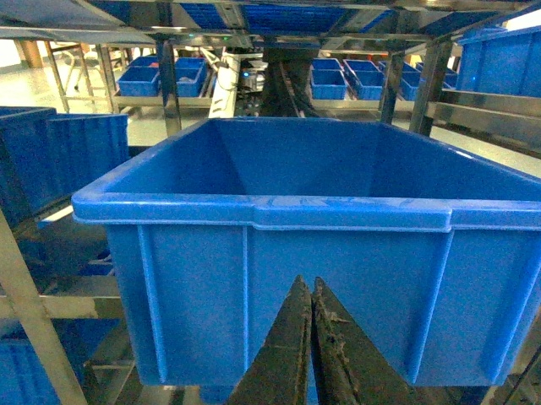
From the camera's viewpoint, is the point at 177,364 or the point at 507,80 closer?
the point at 177,364

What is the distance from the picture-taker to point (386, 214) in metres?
0.21

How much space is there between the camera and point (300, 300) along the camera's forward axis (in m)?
0.08

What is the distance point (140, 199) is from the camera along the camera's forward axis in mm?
212

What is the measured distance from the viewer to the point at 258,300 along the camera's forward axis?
250 millimetres

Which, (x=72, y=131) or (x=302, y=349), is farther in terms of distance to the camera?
(x=72, y=131)

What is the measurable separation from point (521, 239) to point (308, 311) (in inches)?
8.75

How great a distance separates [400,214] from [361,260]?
0.04 meters

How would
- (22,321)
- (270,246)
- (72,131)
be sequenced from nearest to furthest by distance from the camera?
(270,246) < (22,321) < (72,131)

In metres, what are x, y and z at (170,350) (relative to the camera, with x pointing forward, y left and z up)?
(0.267, 0.084, -0.113)

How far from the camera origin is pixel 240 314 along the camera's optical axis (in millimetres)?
256

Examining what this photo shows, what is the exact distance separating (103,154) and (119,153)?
69mm

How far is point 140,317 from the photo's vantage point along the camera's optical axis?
0.805ft

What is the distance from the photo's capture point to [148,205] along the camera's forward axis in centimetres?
21.3

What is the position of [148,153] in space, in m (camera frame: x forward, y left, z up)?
(0.343, 0.130, 0.057)

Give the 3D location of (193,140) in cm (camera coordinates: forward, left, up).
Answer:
(48.7, 11.9, 10.0)

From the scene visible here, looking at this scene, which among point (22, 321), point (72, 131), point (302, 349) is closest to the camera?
point (302, 349)

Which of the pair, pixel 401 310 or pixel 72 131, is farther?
pixel 72 131

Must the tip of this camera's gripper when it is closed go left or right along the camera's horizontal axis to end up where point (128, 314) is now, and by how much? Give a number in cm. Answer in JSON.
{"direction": "left", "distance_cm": 11.9}

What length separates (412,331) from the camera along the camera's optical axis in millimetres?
266

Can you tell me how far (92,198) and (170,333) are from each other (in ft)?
0.40

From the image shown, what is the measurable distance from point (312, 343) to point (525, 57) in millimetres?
1006

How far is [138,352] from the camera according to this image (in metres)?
0.26

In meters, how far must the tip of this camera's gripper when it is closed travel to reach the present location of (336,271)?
0.14

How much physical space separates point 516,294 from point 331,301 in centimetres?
24.2

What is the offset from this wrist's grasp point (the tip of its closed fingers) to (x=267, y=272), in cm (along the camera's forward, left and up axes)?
(13.6, 1.5, -2.2)

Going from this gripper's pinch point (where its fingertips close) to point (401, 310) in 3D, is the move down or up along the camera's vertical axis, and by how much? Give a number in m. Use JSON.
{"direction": "down", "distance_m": 0.055}
